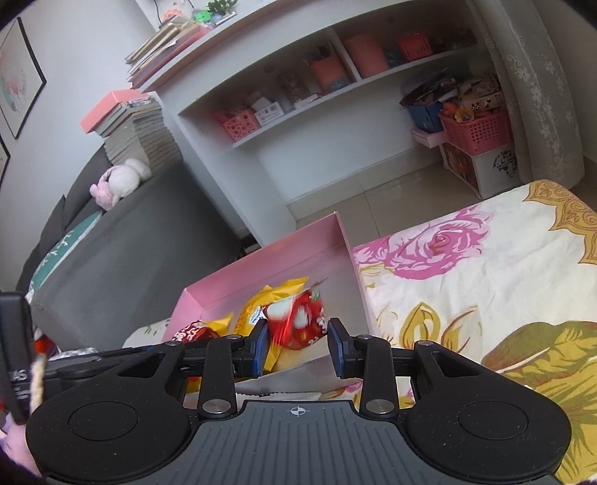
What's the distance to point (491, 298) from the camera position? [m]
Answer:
0.186 m
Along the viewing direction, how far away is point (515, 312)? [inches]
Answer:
6.5 in
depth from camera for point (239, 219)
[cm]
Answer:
121.3 cm
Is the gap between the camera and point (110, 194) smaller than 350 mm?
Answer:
No
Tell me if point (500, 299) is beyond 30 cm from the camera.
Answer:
No
